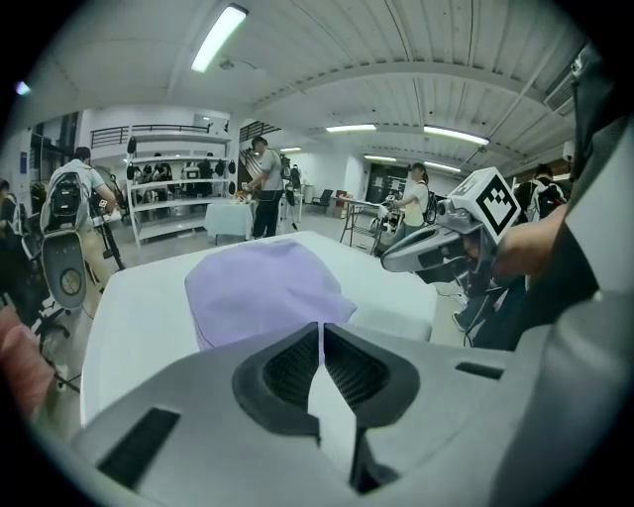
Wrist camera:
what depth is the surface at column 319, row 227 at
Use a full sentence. The estimated depth of the surface at column 319, row 227 from the camera is 391 centimeters.
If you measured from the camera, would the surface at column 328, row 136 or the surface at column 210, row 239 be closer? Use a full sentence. Between the surface at column 328, row 136 and the surface at column 210, row 239, the lens is nearest to the surface at column 210, row 239.
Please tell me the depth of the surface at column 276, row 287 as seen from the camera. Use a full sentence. The distance from the camera to the surface at column 276, row 287 is 21 centimeters.
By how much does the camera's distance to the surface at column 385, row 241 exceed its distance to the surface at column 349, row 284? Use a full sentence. Along the optical axis, the surface at column 385, row 241 is offset behind the surface at column 349, row 284 by 208 centimeters.
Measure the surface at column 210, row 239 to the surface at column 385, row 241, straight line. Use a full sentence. The vector from the surface at column 210, row 239 to the surface at column 385, row 241 has a length of 304 centimeters.
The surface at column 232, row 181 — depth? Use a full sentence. Relative to the camera, the surface at column 232, row 181 sits at a depth of 261 centimeters.
